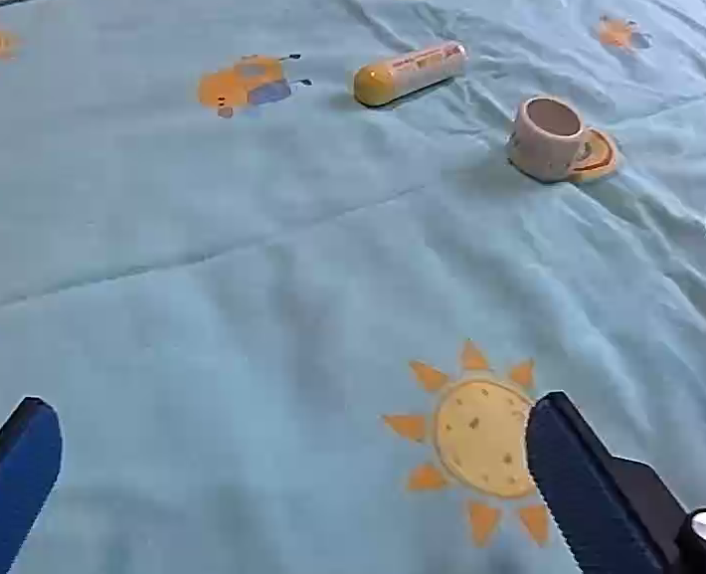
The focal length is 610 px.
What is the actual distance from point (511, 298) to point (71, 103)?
221 millimetres

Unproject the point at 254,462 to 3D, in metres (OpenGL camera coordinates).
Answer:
(-0.027, -0.049, -0.163)

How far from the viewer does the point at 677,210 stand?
255 millimetres

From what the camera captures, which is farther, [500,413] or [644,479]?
[500,413]

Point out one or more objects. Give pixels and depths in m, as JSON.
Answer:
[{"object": "small white cup", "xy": [549, 135], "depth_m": 0.252}, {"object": "light blue sheet", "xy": [197, 309], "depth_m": 0.197}]

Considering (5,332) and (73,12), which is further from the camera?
(73,12)

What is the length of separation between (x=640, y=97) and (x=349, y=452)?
0.922 ft

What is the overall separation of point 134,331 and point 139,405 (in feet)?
0.090

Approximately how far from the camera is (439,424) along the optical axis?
7.05 inches

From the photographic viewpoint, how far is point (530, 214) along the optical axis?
9.72 inches

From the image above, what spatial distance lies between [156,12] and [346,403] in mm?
286

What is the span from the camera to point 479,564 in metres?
0.151

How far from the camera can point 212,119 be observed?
0.875ft

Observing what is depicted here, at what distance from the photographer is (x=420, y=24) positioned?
354 mm

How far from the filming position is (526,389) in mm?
191

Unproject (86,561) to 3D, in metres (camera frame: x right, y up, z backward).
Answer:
(-0.066, -0.072, -0.135)

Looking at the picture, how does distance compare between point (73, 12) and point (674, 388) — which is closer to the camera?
point (674, 388)

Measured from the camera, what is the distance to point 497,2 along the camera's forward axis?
40.5 cm
